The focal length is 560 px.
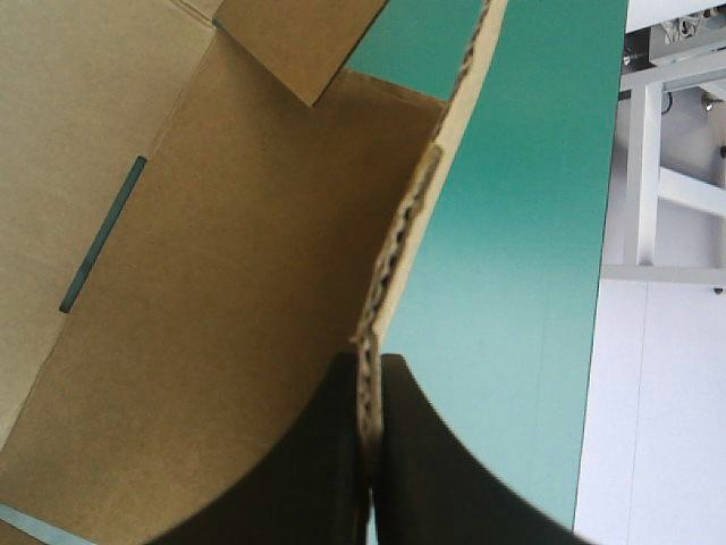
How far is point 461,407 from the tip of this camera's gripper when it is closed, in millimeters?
200

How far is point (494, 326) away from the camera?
0.32m

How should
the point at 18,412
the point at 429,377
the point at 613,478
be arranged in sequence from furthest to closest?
the point at 613,478, the point at 429,377, the point at 18,412

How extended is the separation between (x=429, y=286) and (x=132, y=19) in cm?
17.9

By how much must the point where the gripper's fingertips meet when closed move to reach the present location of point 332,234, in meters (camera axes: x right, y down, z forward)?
(-0.012, -0.036, 0.078)

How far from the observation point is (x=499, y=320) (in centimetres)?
32.3

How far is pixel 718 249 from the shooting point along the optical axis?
6.788ft

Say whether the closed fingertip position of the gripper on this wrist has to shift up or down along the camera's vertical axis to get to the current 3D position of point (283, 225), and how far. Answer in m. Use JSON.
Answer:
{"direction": "up", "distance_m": 0.040}

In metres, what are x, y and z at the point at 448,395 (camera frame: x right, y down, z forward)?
(0.047, 0.080, 0.301)

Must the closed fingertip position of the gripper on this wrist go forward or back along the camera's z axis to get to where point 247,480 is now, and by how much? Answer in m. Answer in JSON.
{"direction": "back", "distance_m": 0.049}

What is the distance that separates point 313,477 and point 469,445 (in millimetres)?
255

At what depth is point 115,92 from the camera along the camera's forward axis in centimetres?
20.1

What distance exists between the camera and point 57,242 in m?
0.19

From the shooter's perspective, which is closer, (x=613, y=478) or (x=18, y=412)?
(x=18, y=412)

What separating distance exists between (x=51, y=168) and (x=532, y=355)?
272mm

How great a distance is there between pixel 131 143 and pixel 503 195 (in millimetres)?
202

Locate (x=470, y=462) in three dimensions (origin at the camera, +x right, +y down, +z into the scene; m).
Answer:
(0.015, 0.030, 0.079)

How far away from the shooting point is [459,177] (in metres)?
0.30

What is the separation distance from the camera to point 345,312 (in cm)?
19.3

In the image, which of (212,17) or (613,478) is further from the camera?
(613,478)

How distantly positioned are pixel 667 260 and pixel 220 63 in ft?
6.38

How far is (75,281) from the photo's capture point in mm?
195

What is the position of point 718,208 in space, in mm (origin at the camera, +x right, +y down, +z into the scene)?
(1301, -138, 2063)

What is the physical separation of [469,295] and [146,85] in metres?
0.19

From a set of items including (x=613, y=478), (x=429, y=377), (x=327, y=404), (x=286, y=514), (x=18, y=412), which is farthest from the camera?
(x=613, y=478)

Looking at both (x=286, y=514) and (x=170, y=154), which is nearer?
(x=286, y=514)

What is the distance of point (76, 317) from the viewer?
8.05 inches
